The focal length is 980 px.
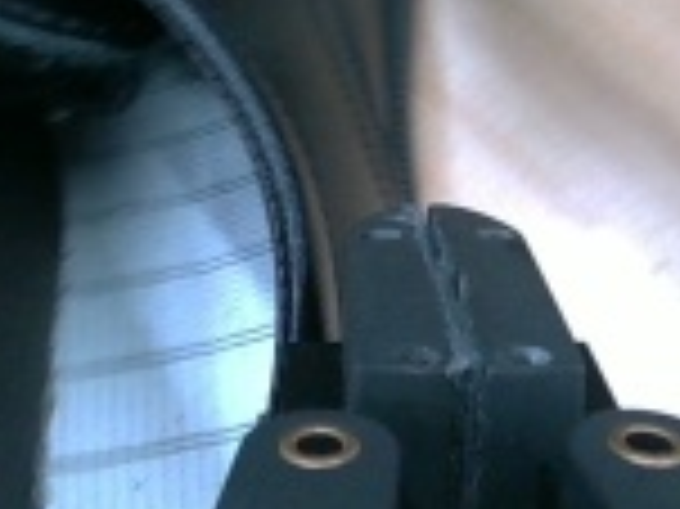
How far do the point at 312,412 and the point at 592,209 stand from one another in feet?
0.374

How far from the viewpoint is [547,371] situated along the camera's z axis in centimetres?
7.9

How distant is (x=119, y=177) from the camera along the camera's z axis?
207mm

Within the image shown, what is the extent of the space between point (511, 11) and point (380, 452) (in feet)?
0.475

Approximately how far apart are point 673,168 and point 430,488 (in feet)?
0.374

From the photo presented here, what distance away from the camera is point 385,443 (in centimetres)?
7.3

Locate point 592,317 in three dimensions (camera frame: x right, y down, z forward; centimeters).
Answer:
(4.4, 1.1, 17.2)

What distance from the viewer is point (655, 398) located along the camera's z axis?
6.45 inches

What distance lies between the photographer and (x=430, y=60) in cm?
19.9

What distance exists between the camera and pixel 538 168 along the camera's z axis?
18.4 cm

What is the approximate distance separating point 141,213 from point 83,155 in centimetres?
1.9

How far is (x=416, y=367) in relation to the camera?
3.13 inches

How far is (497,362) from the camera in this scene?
80 mm

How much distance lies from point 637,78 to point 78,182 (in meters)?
0.116

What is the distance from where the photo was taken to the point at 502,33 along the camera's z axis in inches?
7.74

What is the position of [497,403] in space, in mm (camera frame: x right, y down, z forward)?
(13, 12, 79)

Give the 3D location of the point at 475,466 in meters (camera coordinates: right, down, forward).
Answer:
(0.011, 0.017, 0.081)
